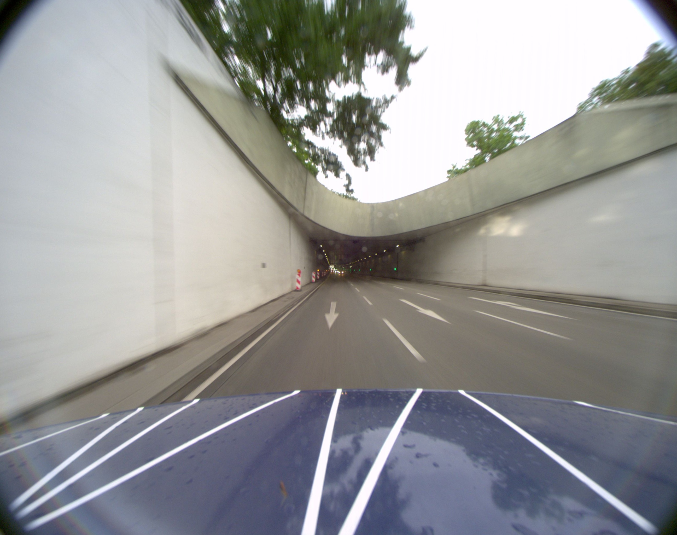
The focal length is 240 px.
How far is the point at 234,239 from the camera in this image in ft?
23.3

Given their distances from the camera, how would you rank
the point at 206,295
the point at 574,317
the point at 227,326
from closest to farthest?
the point at 206,295
the point at 227,326
the point at 574,317

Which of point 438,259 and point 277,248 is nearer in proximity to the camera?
point 277,248

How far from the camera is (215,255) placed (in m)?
5.96

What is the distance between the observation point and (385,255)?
46459mm

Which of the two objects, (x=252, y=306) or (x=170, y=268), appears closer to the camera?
(x=170, y=268)

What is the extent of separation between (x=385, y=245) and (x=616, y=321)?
92.9 feet

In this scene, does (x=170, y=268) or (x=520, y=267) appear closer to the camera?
(x=170, y=268)

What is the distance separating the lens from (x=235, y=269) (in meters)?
7.18

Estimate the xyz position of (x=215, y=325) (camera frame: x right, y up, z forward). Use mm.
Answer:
(-3111, -1381, 5942)

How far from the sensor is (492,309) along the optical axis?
9.03m

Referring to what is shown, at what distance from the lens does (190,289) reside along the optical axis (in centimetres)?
500

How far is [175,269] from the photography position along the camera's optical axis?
4533mm

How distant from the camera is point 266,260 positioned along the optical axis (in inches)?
407

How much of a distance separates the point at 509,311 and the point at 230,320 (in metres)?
9.37

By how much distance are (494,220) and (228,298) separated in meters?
16.0

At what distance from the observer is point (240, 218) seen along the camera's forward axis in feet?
25.0

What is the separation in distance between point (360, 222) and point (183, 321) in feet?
72.6

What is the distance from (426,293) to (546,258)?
5.99m

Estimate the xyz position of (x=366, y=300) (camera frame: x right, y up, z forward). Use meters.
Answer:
(1.37, -1.58, 12.26)

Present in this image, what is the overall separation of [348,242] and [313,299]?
58.6 feet

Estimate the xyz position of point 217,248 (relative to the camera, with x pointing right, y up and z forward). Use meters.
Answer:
(-3.16, 0.55, 6.16)

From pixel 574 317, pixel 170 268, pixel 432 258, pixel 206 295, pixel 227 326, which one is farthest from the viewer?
pixel 432 258
